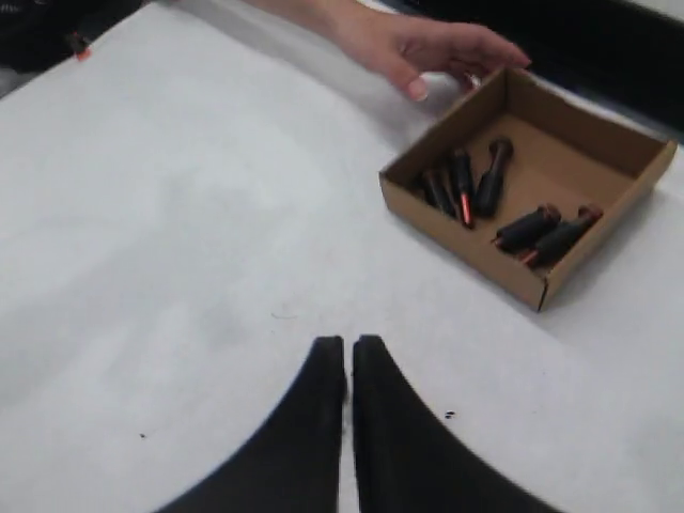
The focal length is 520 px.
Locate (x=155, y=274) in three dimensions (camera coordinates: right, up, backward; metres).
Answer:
(-0.164, -0.035, -0.456)

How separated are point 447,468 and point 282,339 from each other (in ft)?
1.109

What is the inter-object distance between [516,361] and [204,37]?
508 millimetres

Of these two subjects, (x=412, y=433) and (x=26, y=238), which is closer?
(x=412, y=433)

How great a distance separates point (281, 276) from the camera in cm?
43.1

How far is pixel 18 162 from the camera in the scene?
0.569 metres

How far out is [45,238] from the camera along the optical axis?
501 mm

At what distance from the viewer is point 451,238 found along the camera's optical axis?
39.5cm

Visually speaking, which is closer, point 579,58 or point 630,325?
point 630,325

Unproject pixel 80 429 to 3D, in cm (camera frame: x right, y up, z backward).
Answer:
(-19.6, -14.5, -39.1)

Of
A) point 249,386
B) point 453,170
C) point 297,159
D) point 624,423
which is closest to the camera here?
point 624,423

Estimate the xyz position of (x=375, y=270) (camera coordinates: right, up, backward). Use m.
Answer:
(0.025, -0.030, -0.418)

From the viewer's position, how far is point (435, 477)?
0.228 ft

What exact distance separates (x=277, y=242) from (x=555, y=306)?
0.226 metres

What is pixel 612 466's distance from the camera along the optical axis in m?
0.315

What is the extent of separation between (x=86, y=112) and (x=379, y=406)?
24.02 inches

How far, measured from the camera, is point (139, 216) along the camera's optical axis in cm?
49.6

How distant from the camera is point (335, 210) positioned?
0.458 meters

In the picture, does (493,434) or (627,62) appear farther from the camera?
(627,62)

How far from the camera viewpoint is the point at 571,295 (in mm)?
377

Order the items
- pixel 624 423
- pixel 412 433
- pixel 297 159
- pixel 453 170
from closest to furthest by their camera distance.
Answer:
pixel 412 433 → pixel 624 423 → pixel 453 170 → pixel 297 159

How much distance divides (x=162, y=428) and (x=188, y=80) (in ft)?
1.250

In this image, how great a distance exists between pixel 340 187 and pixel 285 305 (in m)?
0.120
